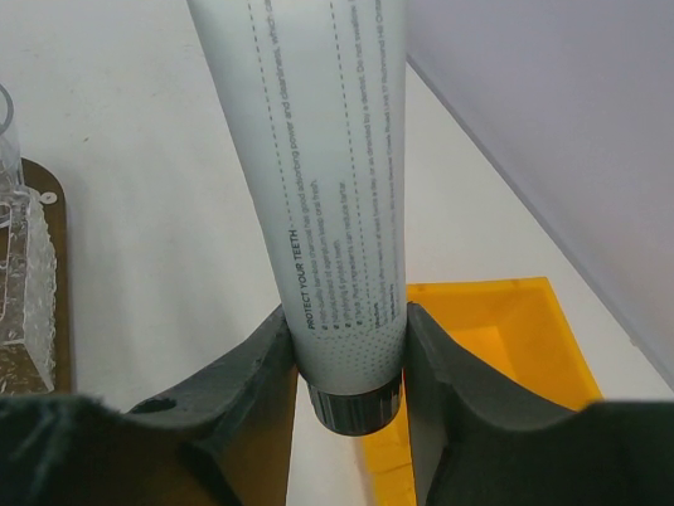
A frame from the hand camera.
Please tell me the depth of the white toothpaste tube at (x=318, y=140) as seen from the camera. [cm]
Roughly 8.7 centimeters.
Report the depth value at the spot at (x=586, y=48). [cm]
About 49.9 centimeters.
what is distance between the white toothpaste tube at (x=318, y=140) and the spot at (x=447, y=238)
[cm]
That's roughly 44.7 centimeters.
